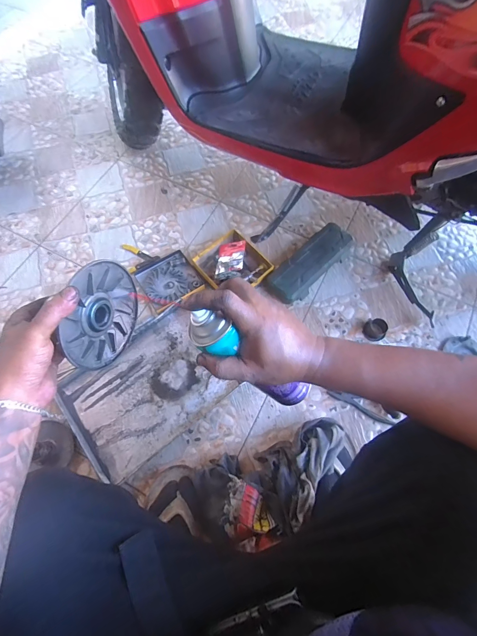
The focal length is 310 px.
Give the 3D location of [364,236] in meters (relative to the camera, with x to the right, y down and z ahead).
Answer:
(0.398, -0.256, 0.990)

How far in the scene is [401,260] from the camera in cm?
88.6

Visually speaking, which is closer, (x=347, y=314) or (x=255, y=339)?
(x=255, y=339)

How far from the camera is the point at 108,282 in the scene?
0.396 metres

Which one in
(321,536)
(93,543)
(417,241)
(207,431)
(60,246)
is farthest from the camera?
(60,246)

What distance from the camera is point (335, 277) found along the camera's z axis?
3.031 feet

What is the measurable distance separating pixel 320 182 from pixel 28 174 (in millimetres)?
994

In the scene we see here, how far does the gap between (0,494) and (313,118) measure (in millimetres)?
855

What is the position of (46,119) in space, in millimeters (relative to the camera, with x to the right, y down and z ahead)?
(-722, -745, 1178)

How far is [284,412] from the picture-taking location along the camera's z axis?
762mm

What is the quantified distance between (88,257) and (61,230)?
14.0cm

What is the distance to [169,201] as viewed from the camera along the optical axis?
1.018 metres

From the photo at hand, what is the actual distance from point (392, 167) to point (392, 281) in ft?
1.265

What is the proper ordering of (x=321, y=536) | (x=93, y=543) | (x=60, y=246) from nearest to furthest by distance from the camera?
(x=93, y=543)
(x=321, y=536)
(x=60, y=246)

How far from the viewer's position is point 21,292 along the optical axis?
88.8cm

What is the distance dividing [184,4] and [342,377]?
77.2cm

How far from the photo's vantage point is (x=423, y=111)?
0.503 meters

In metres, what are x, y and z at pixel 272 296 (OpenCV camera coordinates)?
(0.097, -0.062, 0.886)

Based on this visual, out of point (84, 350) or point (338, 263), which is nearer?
point (84, 350)

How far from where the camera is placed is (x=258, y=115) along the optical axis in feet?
2.448

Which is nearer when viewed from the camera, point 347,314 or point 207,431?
point 207,431

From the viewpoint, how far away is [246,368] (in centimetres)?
31.1

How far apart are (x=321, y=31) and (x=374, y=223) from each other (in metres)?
1.039
